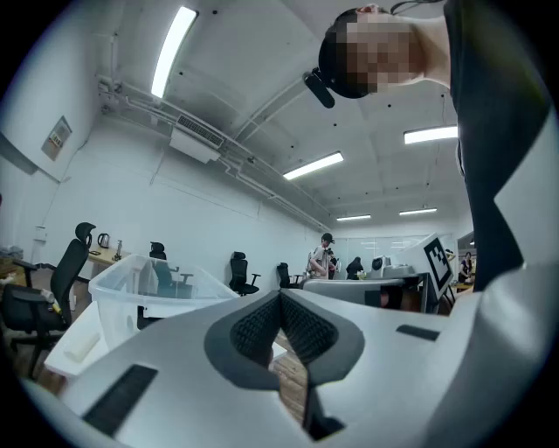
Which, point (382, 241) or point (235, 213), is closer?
point (235, 213)

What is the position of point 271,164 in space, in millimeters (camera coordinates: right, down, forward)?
(-258, -1628, 3413)

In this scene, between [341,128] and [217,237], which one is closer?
[341,128]

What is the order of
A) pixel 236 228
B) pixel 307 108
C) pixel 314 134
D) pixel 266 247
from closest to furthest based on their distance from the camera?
pixel 307 108 → pixel 314 134 → pixel 236 228 → pixel 266 247

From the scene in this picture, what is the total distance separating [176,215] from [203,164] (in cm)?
134.2

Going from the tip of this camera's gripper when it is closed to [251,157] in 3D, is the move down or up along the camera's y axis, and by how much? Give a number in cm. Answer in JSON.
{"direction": "up", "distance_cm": 132.0}

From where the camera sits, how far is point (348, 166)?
126.76 inches

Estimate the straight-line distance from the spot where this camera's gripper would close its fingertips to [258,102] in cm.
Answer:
265.3

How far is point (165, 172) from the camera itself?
213.5 cm

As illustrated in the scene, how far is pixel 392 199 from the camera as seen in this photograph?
391.9 cm

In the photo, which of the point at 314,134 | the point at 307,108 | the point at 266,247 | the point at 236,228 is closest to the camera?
the point at 307,108

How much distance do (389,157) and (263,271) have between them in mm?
4574

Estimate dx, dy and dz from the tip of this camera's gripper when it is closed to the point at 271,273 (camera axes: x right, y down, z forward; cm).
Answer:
(-29.6, 144.7, 376.3)

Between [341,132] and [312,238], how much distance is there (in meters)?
4.177

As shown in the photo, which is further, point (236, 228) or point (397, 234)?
point (397, 234)

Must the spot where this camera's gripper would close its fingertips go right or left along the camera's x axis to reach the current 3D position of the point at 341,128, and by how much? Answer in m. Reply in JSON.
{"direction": "right", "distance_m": 1.209}

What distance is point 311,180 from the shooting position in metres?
4.189

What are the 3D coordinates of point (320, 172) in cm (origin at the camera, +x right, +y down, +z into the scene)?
(118.4, -154.9, 371.3)

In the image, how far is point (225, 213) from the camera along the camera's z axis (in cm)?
308.8

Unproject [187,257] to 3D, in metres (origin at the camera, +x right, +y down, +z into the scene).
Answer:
(-1.955, 0.699, 2.382)

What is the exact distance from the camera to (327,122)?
212.9 centimetres

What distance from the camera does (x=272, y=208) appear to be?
4.176 metres

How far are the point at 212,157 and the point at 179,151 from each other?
90.0 centimetres

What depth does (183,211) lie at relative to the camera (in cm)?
241.1

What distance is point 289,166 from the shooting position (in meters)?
3.646

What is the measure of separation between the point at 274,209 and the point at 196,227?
7.774 ft

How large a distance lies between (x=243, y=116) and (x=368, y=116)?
7.701 feet
